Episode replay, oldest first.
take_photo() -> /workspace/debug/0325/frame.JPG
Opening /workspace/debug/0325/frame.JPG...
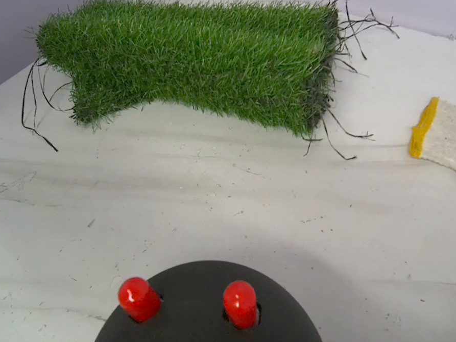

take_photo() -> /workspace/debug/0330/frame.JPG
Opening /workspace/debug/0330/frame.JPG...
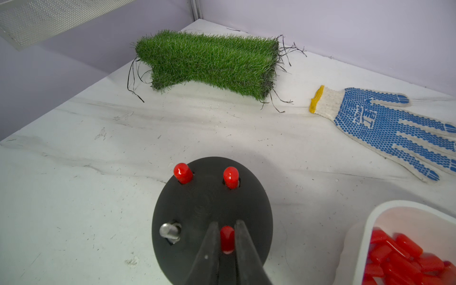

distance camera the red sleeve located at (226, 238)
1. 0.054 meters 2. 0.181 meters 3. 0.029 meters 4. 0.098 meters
4
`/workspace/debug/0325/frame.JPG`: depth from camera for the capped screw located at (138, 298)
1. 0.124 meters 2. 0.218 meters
1
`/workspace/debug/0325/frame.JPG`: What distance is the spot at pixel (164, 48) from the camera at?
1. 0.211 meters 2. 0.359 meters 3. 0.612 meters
2
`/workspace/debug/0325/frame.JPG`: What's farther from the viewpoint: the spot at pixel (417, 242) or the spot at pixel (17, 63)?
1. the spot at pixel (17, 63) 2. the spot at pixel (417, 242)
1
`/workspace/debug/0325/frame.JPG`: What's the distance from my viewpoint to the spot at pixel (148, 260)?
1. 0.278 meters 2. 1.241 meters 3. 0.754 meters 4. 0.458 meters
1
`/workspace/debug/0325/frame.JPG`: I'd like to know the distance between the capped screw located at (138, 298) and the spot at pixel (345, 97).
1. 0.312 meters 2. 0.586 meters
1
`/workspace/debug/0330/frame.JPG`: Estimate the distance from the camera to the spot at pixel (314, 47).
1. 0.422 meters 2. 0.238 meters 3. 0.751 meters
1
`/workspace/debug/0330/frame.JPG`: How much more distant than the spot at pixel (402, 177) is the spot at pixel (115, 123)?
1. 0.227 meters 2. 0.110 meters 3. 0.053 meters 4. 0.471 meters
2
